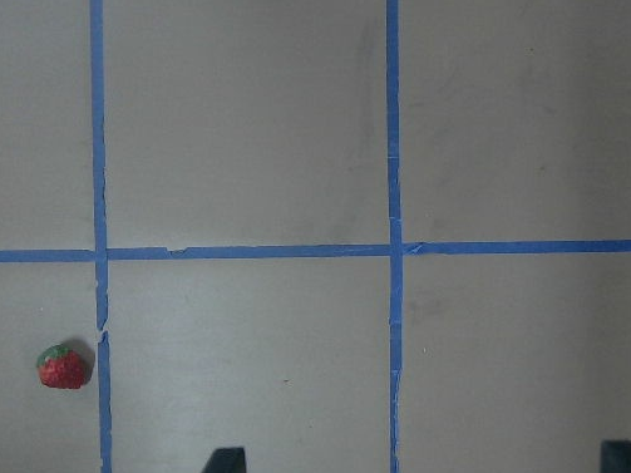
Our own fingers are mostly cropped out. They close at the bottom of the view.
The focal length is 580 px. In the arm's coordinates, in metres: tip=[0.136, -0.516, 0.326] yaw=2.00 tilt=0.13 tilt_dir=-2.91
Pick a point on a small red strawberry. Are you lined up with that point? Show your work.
Small red strawberry: pixel (60, 366)
Where the gripper would land: (384, 328)
Error right in the picture ≈ -0.259 m
Error up in the picture ≈ -0.021 m
Picture right, in the arm's axes = (cos(yaw), sin(yaw)) = (cos(2.00), sin(2.00)) = (-0.416, 0.909)
Picture up, in the arm's axes = (-sin(yaw), cos(yaw)) = (-0.909, -0.416)
Move = error right × picture right + error up × picture up = -0.259 × (-0.416, 0.909) + (-0.021) × (-0.909, -0.416) = (0.127, -0.227) m
Goal = tip + move = (0.136, -0.516) + (0.127, -0.227) = (0.263, -0.743) m
Length of the move = √(0.127² + (-0.227)²) = 0.260 m
Lined up (within 0.02 m)? 0.260 ≥ 0.02, so no
